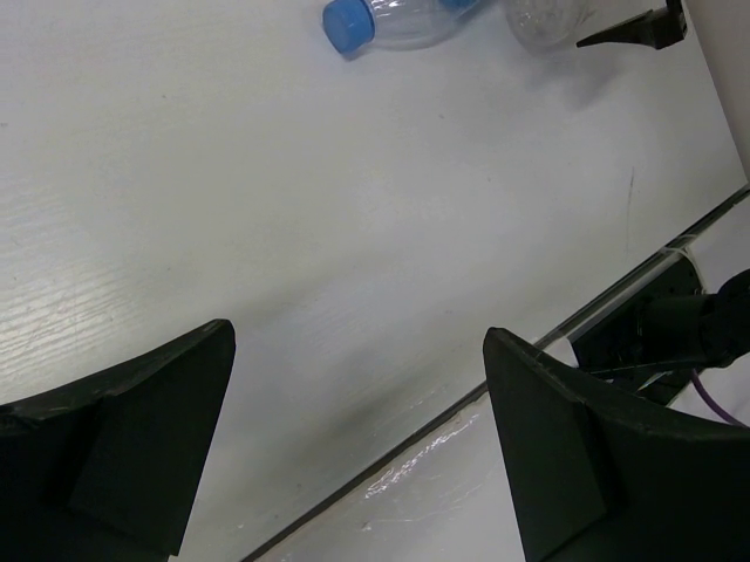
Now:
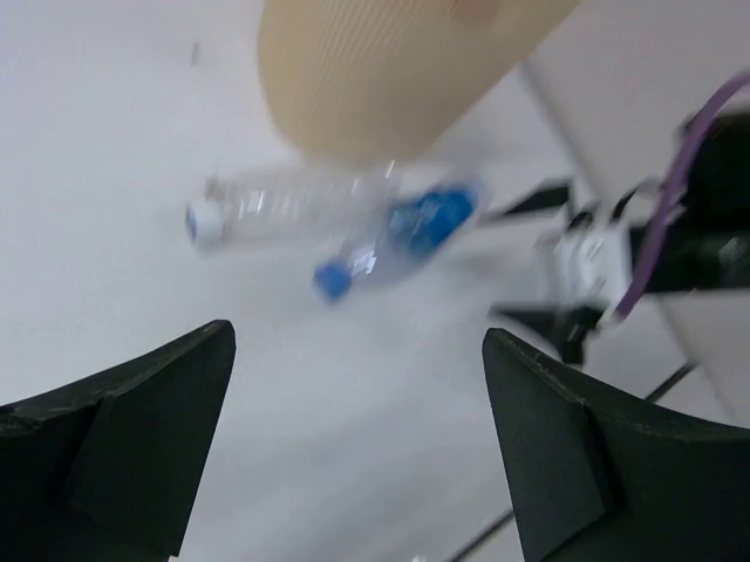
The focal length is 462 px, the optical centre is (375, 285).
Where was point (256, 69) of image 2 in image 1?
out of view
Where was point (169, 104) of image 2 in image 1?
out of view
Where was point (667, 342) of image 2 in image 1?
[718, 165]
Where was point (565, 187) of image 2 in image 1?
moved
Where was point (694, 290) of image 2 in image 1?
moved
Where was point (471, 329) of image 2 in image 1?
[502, 134]
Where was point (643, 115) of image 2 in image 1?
out of view
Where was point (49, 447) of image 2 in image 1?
on the gripper
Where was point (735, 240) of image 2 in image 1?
moved
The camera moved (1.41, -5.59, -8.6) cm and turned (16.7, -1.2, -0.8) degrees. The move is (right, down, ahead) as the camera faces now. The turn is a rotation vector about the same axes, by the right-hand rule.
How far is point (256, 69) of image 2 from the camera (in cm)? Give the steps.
Match in image 1: out of view, so can't triangulate
Estimated depth ~ 48.3 cm
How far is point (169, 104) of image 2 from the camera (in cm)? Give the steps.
Match in image 1: out of view, so can't triangulate
Estimated depth ~ 42.2 cm
